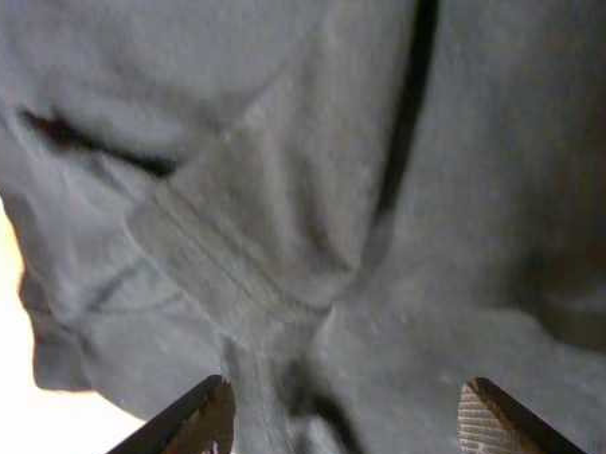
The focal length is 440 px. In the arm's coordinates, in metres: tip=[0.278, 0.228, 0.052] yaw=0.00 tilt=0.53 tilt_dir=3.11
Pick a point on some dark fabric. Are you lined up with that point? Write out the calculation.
Dark fabric: pixel (508, 250)
Where the gripper would land: (439, 283)
Error right in the image: about 0.019 m
Error up in the image: about 0.017 m
Image right, in the arm's axes = (cos(yaw), sin(yaw)) = (cos(0.00), sin(0.00)) = (1.000, 0.000)
Image up, in the arm's axes = (-sin(yaw), cos(yaw)) = (0.000, 1.000)
Move = error right * image right + error up * image up = 0.019 * (1.000, 0.000) + 0.017 * (0.000, 1.000) = (0.019, 0.017) m
New position = tip + move = (0.278, 0.228) + (0.019, 0.017) = (0.297, 0.245) m
Distance to move = sqrt(0.019^2 + 0.017^2) = 0.025 m
Lined up (within 0.02 m)? 0.025 >= 0.02, so no
